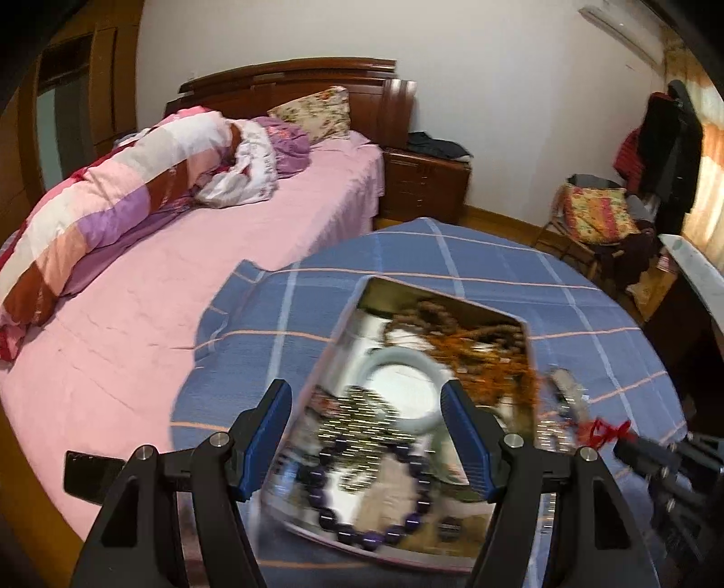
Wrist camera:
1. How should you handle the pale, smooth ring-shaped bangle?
Grip it gently and avoid knocking or dropping it, as it could crack or chip.
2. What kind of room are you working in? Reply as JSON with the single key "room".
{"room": "bedroom"}
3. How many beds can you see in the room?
There is one bed.
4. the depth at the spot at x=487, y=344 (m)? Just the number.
0.233
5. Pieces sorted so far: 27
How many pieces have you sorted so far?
27 pieces
